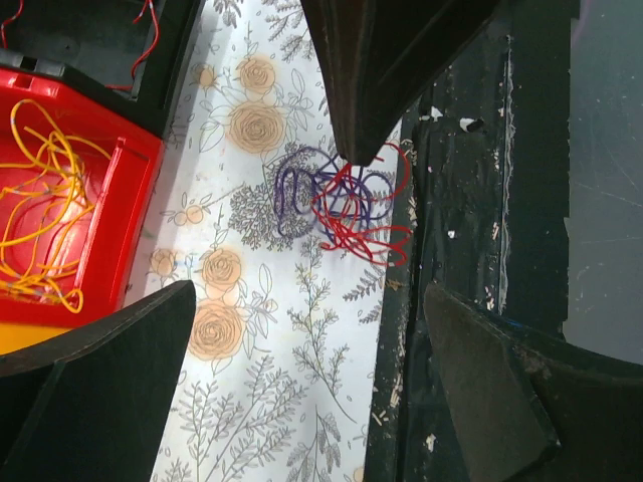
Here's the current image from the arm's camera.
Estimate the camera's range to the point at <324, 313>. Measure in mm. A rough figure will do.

274 mm

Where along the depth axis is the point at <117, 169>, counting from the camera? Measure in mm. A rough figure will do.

227 mm

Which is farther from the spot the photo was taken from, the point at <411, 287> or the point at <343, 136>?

The point at <411, 287>

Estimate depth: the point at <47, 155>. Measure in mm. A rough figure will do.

255 mm

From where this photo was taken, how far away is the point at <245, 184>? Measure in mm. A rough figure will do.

281 mm

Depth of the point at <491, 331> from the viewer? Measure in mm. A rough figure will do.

96 mm

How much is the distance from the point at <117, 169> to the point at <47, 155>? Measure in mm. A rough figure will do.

68 mm

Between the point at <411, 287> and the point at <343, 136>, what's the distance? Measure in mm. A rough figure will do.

163 mm

